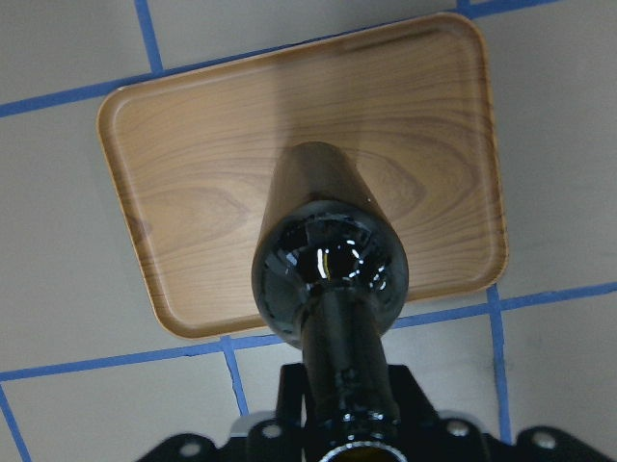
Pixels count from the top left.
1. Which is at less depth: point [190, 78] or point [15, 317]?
point [190, 78]
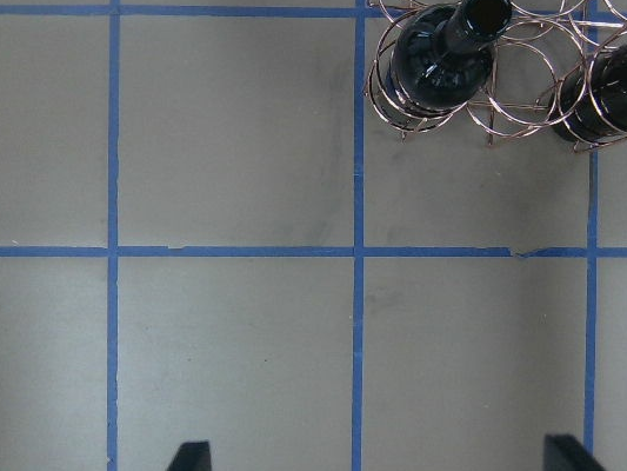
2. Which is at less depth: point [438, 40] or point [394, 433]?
point [438, 40]
